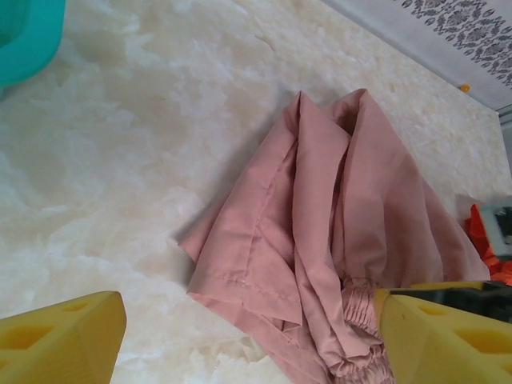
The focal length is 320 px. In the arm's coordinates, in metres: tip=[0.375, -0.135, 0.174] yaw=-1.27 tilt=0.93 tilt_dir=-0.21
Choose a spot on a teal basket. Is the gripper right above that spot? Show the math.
Teal basket: pixel (30, 23)
Going straight down, the gripper lands at: (130, 301)
Offset right in the image ≈ -0.078 m
Offset up in the image ≈ 0.112 m
Image right, in the arm's axes = (cos(yaw), sin(yaw)) = (cos(-1.27), sin(-1.27)) = (0.296, -0.955)
Image up, in the arm's axes = (-sin(yaw), cos(yaw)) = (0.955, 0.296)
Move = offset right × image right + offset up × image up = -0.078 × (0.296, -0.955) + 0.112 × (0.955, 0.296) = (0.084, 0.108) m
New position = tip + move = (0.375, -0.135) + (0.084, 0.108) = (0.459, -0.027) m
Distance to move = √(0.084² + 0.108²) = 0.137 m
Lined up (within 0.02 m)? 0.137 ≥ 0.02, so no
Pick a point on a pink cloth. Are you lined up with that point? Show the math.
Pink cloth: pixel (331, 218)
Going straight down, the gripper lands at: (130, 301)
Offset right in the image ≈ 0.171 m
Offset up in the image ≈ 0.078 m
Image right, in the arm's axes = (cos(yaw), sin(yaw)) = (cos(-1.27), sin(-1.27)) = (0.296, -0.955)
Image up, in the arm's axes = (-sin(yaw), cos(yaw)) = (0.955, 0.296)
Move = offset right × image right + offset up × image up = 0.171 × (0.296, -0.955) + 0.078 × (0.955, 0.296) = (0.125, -0.140) m
New position = tip + move = (0.375, -0.135) + (0.125, -0.140) = (0.500, -0.275) m
Distance to move = √(0.125² + (-0.140)²) = 0.188 m
Lined up (within 0.02 m)? 0.188 ≥ 0.02, so no
